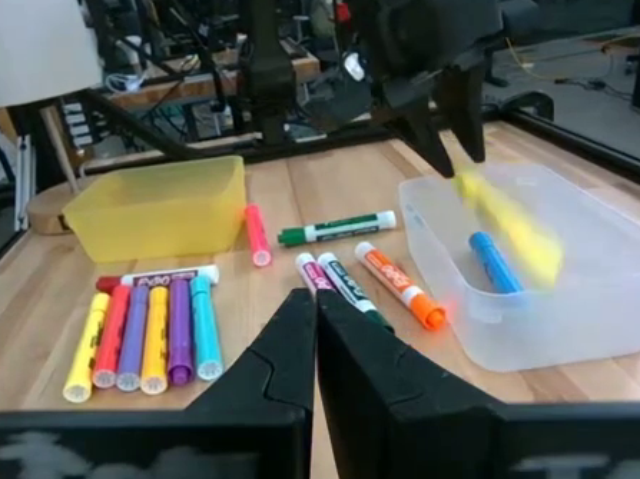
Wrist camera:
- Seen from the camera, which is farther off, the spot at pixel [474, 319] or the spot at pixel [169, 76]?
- The spot at pixel [169, 76].
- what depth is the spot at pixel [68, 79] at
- 539 millimetres.
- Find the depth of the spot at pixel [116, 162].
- 796 millimetres.
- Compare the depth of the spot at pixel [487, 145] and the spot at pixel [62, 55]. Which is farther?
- The spot at pixel [487, 145].
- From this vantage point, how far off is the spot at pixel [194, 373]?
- 327 millimetres.
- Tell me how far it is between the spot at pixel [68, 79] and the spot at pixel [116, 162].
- 269 millimetres.
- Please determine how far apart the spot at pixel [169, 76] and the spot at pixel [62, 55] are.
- 1298 millimetres.
